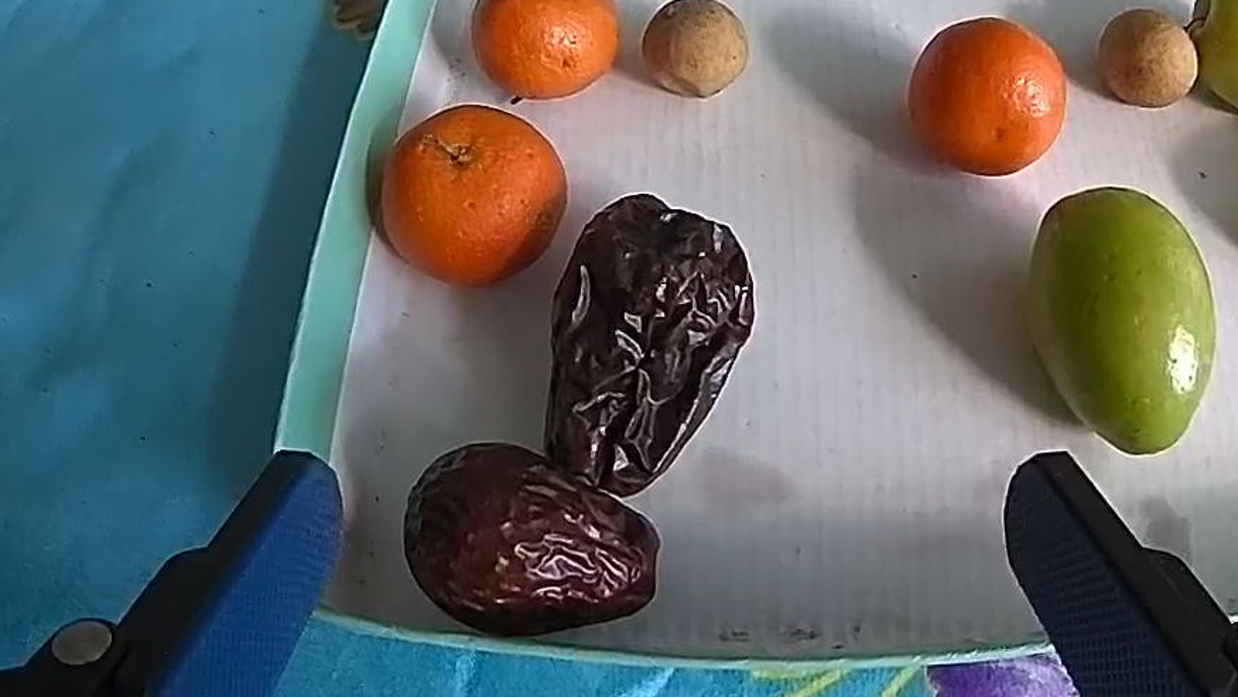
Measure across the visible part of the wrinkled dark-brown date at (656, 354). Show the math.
Physical size ≈ 3.5 cm
Edges: (554, 303), (722, 387)
Apparent size = √((722 - 554)² + (387 - 303)²) = 188 px
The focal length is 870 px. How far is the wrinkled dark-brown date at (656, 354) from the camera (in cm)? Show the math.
Depth = focal length · physical size / apparent size = 870 · 3.5 / 188 = 16.2 cm
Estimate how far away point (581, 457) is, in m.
0.151
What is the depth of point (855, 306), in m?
0.181
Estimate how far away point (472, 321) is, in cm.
18.4
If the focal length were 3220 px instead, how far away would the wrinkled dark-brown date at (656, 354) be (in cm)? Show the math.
Depth = focal length · physical size / apparent size = 3220 · 3.5 / 188 = 59.9 cm
